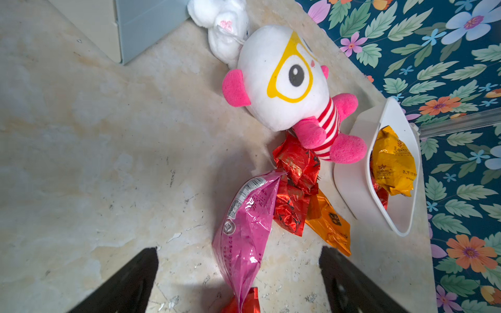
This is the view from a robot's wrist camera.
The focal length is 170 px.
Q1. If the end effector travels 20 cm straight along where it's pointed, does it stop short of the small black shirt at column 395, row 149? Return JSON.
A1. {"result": null}

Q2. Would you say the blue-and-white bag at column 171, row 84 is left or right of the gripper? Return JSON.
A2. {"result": null}

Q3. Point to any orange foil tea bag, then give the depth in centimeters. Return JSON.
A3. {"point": [329, 227], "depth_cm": 26.6}

